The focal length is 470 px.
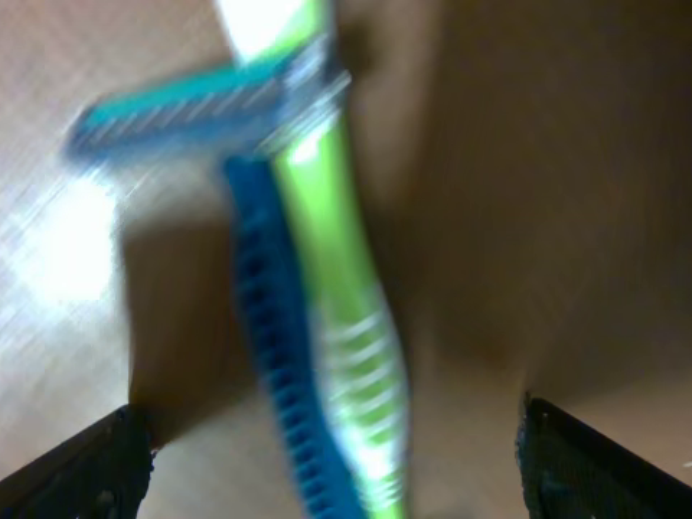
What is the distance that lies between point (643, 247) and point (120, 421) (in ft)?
0.344

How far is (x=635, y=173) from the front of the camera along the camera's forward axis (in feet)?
0.284

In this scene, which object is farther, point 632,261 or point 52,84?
point 632,261

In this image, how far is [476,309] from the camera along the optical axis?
0.303 feet

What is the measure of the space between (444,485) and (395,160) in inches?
2.93

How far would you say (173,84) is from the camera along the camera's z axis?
0.238 ft

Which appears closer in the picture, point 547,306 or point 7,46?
point 7,46

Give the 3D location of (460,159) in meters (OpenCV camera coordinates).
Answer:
(0.020, -0.017, 0.082)

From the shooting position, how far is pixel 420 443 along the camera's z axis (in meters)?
0.102

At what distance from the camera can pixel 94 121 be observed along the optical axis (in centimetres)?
7.3

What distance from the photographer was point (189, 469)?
0.322 ft

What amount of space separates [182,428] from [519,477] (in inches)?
3.01

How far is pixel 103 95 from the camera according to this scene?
0.072 meters

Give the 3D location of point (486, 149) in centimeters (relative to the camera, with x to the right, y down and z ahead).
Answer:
(2.4, -1.9, 8.2)

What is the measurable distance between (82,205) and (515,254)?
7.8 cm

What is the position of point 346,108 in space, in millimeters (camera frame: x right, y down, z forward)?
(0, -25, 77)

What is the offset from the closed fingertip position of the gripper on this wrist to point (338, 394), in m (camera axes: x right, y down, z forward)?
(0.004, -0.009, -0.007)

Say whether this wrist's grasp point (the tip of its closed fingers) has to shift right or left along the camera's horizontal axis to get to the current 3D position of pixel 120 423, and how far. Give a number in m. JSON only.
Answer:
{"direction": "left", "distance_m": 0.037}

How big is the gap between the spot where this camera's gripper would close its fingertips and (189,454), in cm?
2.9

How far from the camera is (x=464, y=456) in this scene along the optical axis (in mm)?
105

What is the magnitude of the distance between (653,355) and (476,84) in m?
0.070

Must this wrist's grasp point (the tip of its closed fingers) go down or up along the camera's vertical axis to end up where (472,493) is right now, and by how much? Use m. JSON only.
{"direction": "down", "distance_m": 0.020}

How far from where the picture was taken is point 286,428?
3.62 inches
